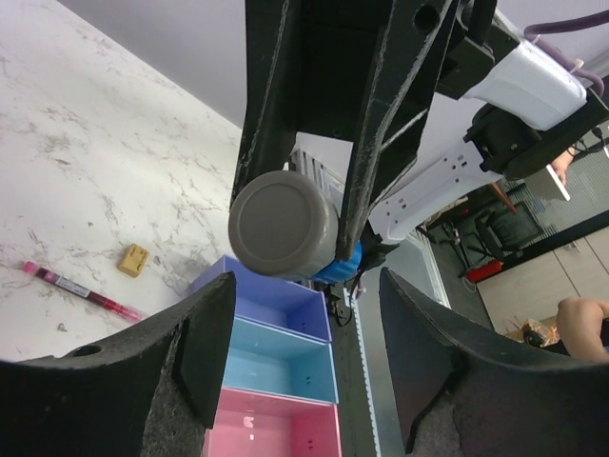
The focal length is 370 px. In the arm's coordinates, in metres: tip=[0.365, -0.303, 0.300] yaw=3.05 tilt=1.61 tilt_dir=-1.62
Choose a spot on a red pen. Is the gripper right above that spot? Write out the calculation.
Red pen: pixel (127, 313)
Where the gripper would land: (305, 276)
Error right in the image ≈ 0.007 m (measured in the arm's xy plane; from this camera angle, the point appears left of the landing spot)
Error up in the image ≈ 0.108 m (measured in the arm's xy plane; from this camera angle, the point appears below the landing spot)
Image right, in the arm's axes = (cos(yaw), sin(yaw)) = (cos(3.05), sin(3.05)) = (-0.996, 0.091)
Image up, in the arm's axes = (-sin(yaw), cos(yaw)) = (-0.091, -0.996)
Move = error right × image right + error up × image up = 0.007 × (-0.996, 0.091) + 0.108 × (-0.091, -0.996) = (-0.017, -0.107) m
Goal = tip + move = (0.365, -0.303) + (-0.017, -0.107) = (0.348, -0.410) m
Distance to move = √((-0.017)² + (-0.107)²) = 0.108 m
Lined up (within 0.02 m)? 0.108 ≥ 0.02, so no
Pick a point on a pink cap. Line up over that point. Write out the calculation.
Pink cap: pixel (30, 267)
Where the gripper would land: (305, 276)
Error right in the image ≈ -0.088 m
Error up in the image ≈ 0.115 m
Image right, in the arm's axes = (cos(yaw), sin(yaw)) = (cos(3.05), sin(3.05)) = (-0.996, 0.091)
Image up, in the arm's axes = (-sin(yaw), cos(yaw)) = (-0.091, -0.996)
Move = error right × image right + error up × image up = -0.088 × (-0.996, 0.091) + 0.115 × (-0.091, -0.996) = (0.077, -0.123) m
Goal = tip + move = (0.365, -0.303) + (0.077, -0.123) = (0.442, -0.426) m
Distance to move = √(0.077² + (-0.123)²) = 0.145 m
Lined up already (within 0.02 m)? 0.145 ≥ 0.02, so no
